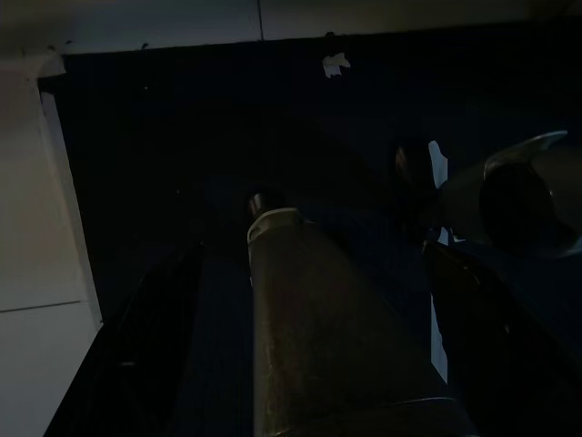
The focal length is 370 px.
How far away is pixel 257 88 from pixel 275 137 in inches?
3.05

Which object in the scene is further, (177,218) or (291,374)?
(177,218)

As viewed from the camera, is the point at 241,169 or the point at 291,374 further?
the point at 241,169

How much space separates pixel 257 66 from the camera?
21.90 inches

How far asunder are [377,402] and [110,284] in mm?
591

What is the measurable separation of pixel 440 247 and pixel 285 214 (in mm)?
248

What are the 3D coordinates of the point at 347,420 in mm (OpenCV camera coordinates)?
(13, 52, 93)

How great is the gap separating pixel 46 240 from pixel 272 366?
1.945 ft

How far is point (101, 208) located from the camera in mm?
568

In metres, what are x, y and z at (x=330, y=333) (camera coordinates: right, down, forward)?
(0.011, 0.039, 0.121)

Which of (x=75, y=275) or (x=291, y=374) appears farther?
(x=75, y=275)

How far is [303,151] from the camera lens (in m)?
0.582

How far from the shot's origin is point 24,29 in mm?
517

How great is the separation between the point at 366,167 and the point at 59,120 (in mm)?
469

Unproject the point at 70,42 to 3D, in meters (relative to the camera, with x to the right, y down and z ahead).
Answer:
(-0.323, -0.247, 0.526)

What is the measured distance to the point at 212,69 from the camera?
0.550 m

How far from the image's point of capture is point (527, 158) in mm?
315

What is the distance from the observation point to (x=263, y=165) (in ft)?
1.905

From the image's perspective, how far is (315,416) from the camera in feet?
0.312

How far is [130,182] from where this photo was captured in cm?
56.6

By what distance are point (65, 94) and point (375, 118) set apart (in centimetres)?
46.4
